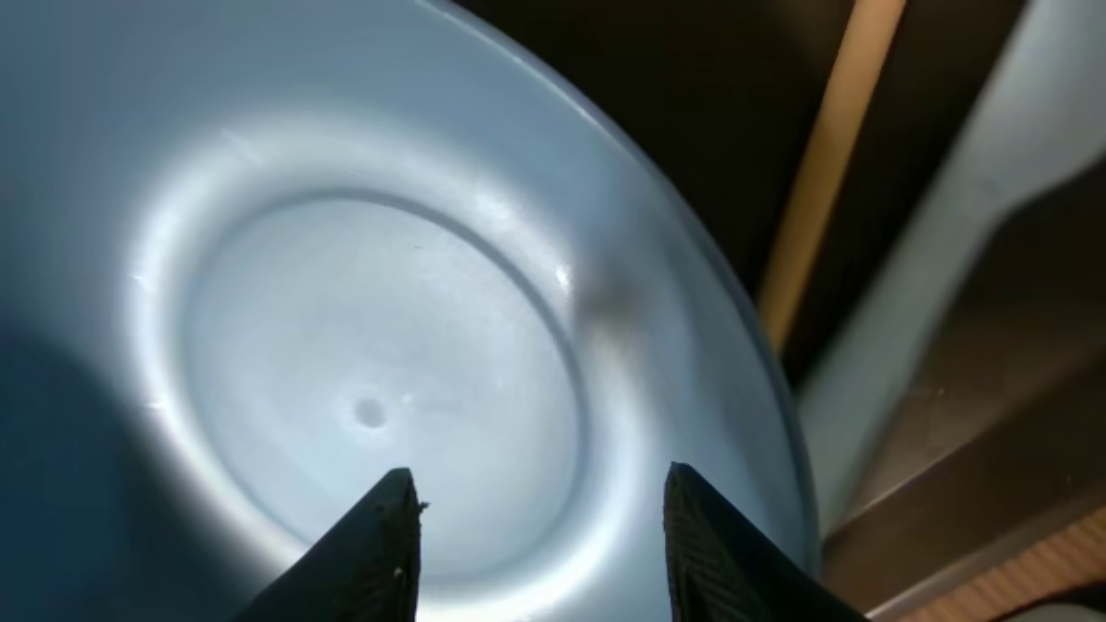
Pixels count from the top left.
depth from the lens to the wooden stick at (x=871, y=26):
4 in
